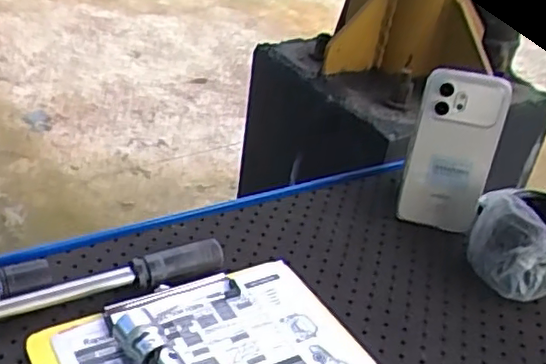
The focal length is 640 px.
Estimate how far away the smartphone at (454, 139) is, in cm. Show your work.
Opposite edges: (473, 72), (433, 227)
True size across the view ~ 15.5 cm
Size in pixels = sqrt((473 - 433)**2 + (227 - 72)**2) = 160 px
Depth = focal length * true size / size in pixels = 640 * 15.5 / 160 = 62.0 cm
